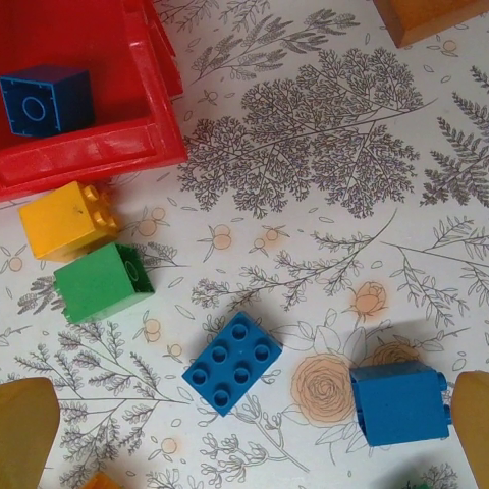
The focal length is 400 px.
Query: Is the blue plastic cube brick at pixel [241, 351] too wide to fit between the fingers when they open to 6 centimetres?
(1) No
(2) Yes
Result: (1)
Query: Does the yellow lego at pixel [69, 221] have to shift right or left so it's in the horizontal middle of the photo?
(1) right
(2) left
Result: (1)
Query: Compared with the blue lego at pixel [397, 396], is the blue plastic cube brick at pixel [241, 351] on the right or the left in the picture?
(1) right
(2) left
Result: (2)
